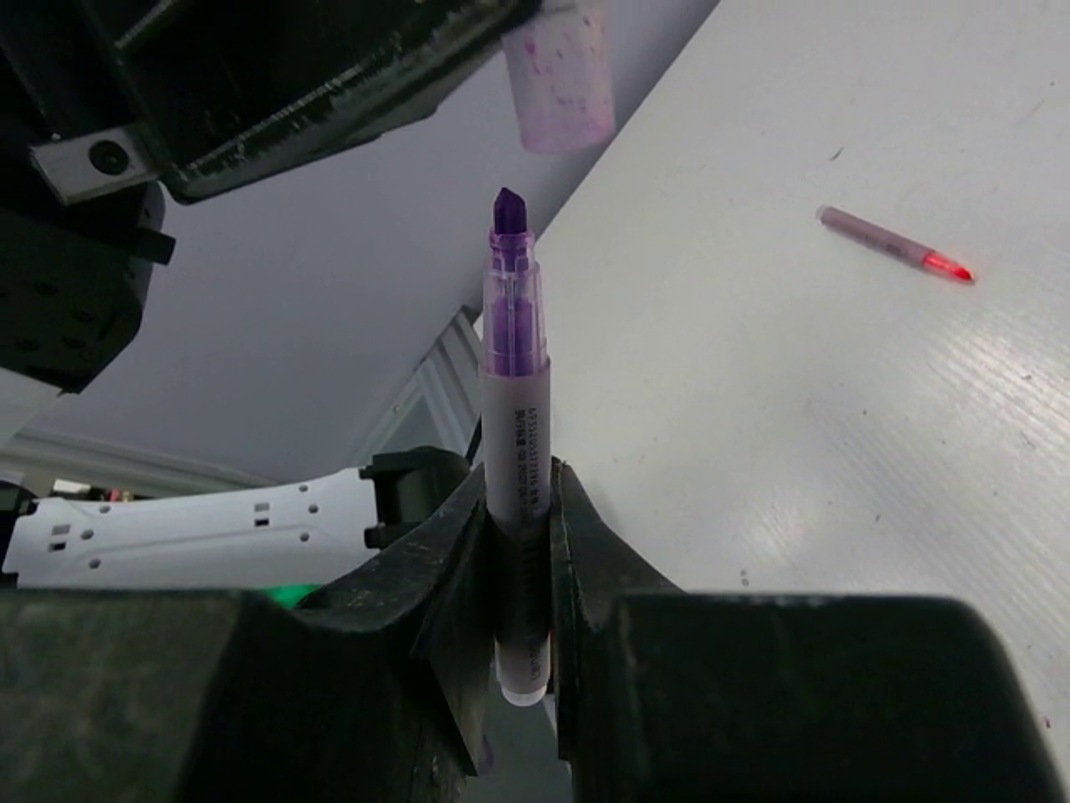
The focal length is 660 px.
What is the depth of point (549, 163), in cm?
63.5
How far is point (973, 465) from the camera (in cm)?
32.1
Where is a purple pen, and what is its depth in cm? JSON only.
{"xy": [514, 333], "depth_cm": 9.4}
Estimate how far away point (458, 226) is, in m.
0.642
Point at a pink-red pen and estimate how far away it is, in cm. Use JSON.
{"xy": [853, 226], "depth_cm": 40.1}
